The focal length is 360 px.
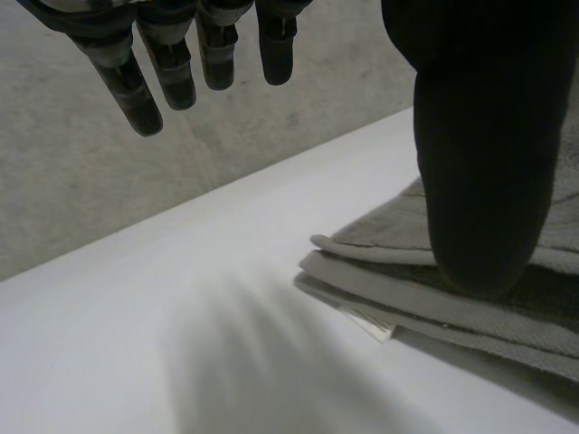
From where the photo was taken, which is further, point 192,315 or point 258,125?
point 258,125

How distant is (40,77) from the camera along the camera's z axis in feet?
1.762

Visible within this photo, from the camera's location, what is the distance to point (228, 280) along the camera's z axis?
1.154 feet

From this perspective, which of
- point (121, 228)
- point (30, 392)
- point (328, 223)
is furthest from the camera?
point (121, 228)

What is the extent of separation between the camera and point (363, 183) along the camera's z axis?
0.487 meters

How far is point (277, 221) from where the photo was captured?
45.0 cm

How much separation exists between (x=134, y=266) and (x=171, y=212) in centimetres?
19.1

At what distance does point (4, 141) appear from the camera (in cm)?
53.6

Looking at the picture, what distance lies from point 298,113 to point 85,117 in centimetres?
39.2

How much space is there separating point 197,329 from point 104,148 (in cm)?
44.0

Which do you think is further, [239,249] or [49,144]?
[49,144]

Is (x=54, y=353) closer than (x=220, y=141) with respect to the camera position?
Yes

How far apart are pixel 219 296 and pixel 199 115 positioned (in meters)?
0.427

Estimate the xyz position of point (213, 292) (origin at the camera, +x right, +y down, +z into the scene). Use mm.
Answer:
(-73, 69, 340)

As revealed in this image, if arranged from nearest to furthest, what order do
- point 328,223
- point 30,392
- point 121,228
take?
point 30,392 → point 328,223 → point 121,228

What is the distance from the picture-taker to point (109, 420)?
8.99 inches

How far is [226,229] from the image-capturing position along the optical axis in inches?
18.79

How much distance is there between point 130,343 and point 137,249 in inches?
9.32

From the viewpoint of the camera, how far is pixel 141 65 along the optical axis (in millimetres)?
590

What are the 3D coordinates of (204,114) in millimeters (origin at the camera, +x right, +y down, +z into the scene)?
(-158, -196, 656)

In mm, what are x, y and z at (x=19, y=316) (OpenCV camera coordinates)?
(-323, 116, 420)

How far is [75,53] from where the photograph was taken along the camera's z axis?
0.550 m

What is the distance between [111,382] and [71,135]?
459mm
